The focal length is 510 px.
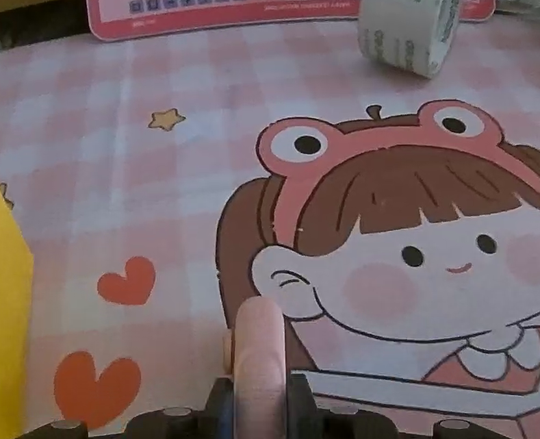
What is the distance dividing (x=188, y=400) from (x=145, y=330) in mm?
35

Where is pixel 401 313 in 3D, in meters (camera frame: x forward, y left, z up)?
(0.192, -0.051, -0.036)

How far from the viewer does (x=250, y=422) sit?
4.61 inches

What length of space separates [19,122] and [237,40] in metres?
0.155

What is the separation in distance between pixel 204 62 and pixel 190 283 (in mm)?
173

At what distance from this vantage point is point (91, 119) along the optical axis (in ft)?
0.926

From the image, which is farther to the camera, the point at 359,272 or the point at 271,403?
the point at 359,272

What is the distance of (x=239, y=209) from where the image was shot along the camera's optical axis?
23.0cm

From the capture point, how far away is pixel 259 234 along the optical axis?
0.721 ft

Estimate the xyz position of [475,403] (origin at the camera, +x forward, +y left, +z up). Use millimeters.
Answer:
(165, -74, -65)

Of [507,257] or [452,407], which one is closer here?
[452,407]

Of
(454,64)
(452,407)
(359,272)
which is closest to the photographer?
(452,407)

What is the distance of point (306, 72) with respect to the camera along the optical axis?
309 millimetres

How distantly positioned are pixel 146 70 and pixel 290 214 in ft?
0.514

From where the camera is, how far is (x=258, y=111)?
0.281 m

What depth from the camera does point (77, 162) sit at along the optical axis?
25.7 centimetres

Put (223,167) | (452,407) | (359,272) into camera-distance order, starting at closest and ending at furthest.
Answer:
(452,407)
(359,272)
(223,167)

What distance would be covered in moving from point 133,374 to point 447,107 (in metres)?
0.227

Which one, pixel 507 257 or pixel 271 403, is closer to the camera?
pixel 271 403

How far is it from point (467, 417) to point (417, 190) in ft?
0.370

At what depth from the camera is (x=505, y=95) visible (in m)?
0.299

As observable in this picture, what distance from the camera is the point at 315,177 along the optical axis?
0.244m

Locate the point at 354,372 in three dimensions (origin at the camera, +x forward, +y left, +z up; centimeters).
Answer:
(17.5, -3.0, -5.4)
